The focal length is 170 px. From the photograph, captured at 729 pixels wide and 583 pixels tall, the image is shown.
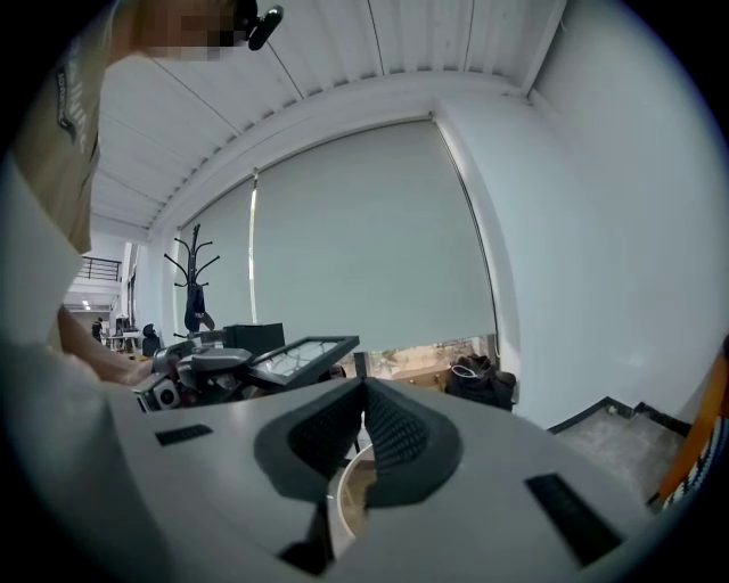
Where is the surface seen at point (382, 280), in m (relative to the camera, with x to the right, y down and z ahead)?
(0.097, -0.068, 1.061)

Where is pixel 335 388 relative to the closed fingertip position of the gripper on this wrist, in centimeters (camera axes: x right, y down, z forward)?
(-1.1, 0.3, -1.6)

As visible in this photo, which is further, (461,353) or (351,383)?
(461,353)

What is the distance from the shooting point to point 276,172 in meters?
1.318

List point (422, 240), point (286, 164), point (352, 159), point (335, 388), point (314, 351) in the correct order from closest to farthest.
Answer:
1. point (335, 388)
2. point (314, 351)
3. point (422, 240)
4. point (352, 159)
5. point (286, 164)

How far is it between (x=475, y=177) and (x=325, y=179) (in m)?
1.078

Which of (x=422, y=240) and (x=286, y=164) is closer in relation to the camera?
(x=422, y=240)

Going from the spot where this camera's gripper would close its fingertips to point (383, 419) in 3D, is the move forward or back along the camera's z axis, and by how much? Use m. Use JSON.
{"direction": "back", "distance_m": 0.024}

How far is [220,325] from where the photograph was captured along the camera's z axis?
4.414ft

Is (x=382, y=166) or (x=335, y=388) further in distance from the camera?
(x=382, y=166)

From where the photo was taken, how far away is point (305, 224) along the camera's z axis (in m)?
1.197

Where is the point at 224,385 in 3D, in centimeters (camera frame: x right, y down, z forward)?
(-19.0, 12.6, 17.6)

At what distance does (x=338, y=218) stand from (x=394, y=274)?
0.564 meters

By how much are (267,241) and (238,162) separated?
1053 mm

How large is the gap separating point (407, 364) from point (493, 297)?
820 mm

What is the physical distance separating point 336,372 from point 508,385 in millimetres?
1024

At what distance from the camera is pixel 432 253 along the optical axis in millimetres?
1014

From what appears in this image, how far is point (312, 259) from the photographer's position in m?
1.163

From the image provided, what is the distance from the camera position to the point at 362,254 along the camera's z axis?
1.096 meters

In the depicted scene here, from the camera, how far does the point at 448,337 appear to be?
3.154 ft

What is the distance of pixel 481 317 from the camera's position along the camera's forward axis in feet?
3.058

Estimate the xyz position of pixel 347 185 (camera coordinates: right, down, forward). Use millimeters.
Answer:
(-137, -794, 1157)

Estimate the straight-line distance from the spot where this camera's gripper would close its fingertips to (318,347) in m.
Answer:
0.156

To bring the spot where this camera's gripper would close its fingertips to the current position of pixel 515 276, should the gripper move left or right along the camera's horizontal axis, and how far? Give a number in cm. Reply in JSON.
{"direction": "right", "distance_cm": 76.5}

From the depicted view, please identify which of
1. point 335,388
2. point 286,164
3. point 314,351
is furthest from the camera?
point 286,164

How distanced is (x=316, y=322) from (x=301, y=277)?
0.338 m

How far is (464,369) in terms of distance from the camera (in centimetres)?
79.2
